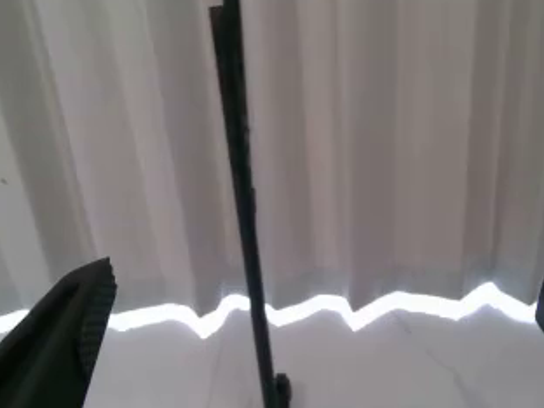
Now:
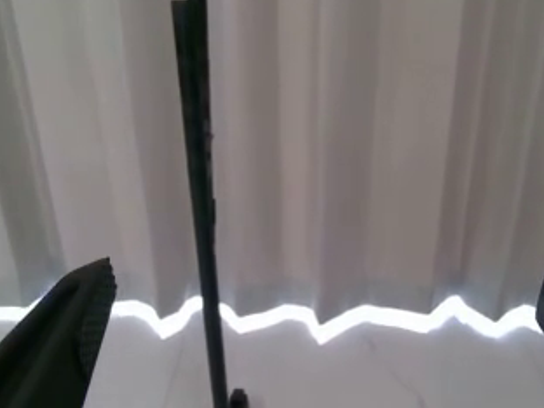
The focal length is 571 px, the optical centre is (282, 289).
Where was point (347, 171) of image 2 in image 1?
[373, 161]
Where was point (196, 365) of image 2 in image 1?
[239, 354]
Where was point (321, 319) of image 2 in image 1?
[354, 307]
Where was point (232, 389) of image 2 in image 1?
[276, 374]
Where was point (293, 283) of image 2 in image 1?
[326, 274]
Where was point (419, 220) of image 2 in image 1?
[445, 205]
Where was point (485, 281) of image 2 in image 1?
[518, 264]
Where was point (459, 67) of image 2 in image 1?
[476, 54]
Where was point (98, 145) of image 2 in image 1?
[135, 152]
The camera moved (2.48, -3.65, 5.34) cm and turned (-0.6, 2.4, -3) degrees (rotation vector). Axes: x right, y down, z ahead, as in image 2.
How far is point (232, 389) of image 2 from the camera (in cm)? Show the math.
In image 1: (276, 374)
Lens distortion: small
With the camera's turn undone = (276, 374) rotated by (0.6, -2.4, 3) degrees = (248, 367)
Disparity in y = 367 - 389 = -22 px
Pixels from centre = 367 - 289 = 78 px
Depth = (focal length * move down - pixels from centre * move ahead) / disparity = (571 * (-3.65) - 78 * 5.34) / (-22) = (-2084.15 - 416.52) / (-22) = -2500.67 / (-22) = 113.7 cm
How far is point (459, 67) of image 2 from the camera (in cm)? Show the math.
In image 1: (476, 54)
Lens distortion: small
With the camera's turn undone = (476, 54) rotated by (0.6, -2.4, 3) degrees = (462, 60)
Disparity in y = 60 - 67 = -7 px, too small to triangulate
Depth: about 114.7 cm
